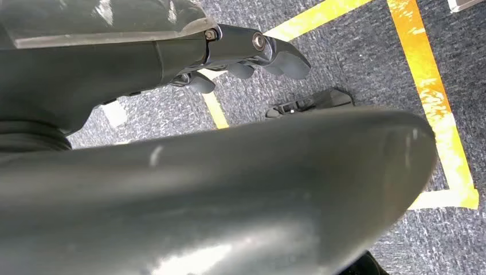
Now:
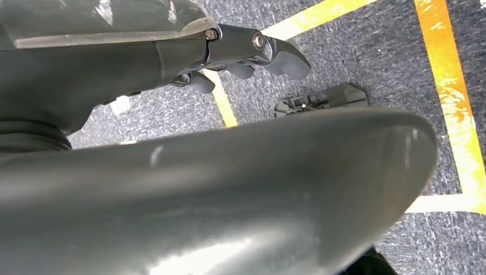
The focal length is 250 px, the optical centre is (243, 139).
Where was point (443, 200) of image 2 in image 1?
[431, 197]
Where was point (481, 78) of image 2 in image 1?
[457, 77]
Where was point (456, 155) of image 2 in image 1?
[440, 152]
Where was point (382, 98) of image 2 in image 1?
[367, 101]
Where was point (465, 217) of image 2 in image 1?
[454, 212]
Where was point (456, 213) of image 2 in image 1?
[445, 208]
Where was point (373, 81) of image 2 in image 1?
[357, 84]
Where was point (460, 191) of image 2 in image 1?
[447, 187]
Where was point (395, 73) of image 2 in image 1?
[377, 76]
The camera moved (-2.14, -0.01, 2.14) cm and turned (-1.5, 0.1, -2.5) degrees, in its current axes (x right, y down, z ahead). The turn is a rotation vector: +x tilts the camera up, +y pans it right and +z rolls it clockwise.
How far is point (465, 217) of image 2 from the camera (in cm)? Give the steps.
Same point in image 1: (454, 212)
Lens distortion: small
Corrected for the turn = (454, 212) rotated by (1.5, -0.1, 2.5) degrees = (448, 214)
Disparity in x = 448 - 465 = -17 px
Pixels from centre = 448 - 243 = 205 px
Depth = (focal length * move right - pixels from centre * move ahead) / disparity = (250 * (-2.14) - 205 * 2.14) / (-17) = (-535 - 438.7) / (-17) = -973.7 / (-17) = 57.3 cm
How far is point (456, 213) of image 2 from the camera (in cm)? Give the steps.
Same point in image 1: (445, 208)
Lens distortion: small
Corrected for the turn = (445, 208) rotated by (1.5, -0.1, 2.5) degrees = (440, 210)
Disparity in x = 440 - 456 = -16 px
Pixels from centre = 440 - 243 = 197 px
Depth = (focal length * move right - pixels from centre * move ahead) / disparity = (250 * (-2.14) - 197 * 2.14) / (-16) = (-535 - 421.58) / (-16) = -956.58 / (-16) = 59.8 cm
